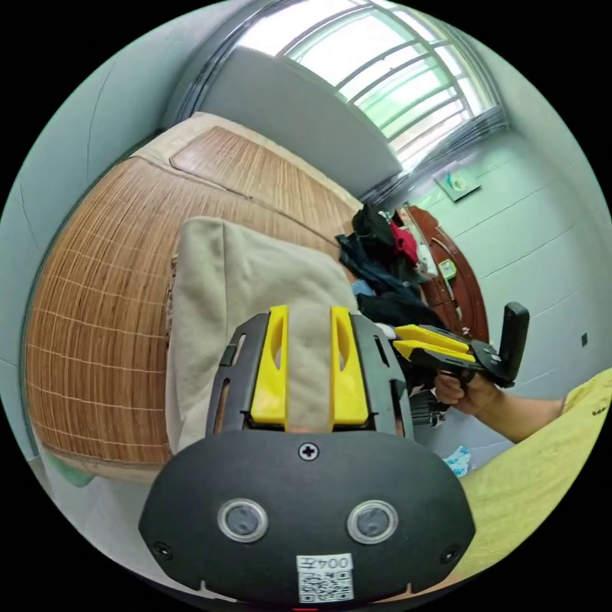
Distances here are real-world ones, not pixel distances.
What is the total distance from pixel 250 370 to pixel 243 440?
0.03m

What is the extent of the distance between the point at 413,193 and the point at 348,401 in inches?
109.54

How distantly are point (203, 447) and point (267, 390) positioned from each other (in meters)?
0.03

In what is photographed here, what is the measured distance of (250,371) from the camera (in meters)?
0.07

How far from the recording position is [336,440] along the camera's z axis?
0.05 metres

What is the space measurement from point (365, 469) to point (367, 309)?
2.130ft

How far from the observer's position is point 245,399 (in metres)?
0.07

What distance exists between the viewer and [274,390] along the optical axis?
0.07m

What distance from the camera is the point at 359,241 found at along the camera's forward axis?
82.3 cm

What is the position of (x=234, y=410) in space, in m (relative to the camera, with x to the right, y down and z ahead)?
(-0.029, 0.039, 0.061)

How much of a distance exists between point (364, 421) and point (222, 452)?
5.2cm

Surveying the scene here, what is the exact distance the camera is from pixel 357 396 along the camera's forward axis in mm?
68

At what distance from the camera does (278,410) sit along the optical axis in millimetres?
63

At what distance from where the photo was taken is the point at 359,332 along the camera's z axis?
9.7cm

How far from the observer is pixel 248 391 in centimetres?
6.8

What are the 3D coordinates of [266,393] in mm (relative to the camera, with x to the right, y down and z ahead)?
(-17, 34, 69)

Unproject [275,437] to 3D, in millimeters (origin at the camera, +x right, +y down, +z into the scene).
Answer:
(-10, 40, 49)
